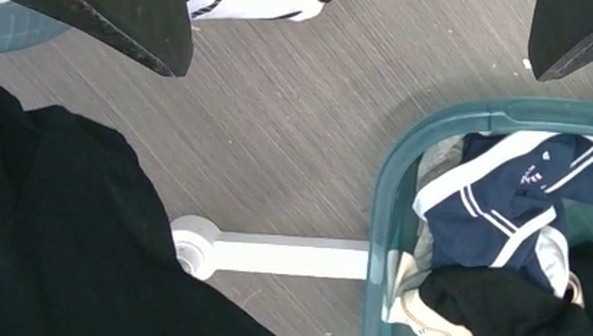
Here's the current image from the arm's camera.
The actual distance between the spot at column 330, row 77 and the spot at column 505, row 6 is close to 15.0 centimeters.
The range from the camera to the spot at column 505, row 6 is 46.0 centimeters.
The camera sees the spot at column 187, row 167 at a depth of 57.2 centimeters.
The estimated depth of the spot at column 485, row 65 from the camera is 48.1 centimeters.
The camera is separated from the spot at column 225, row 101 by 53.9 centimeters.
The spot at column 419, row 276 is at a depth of 52.6 centimeters.
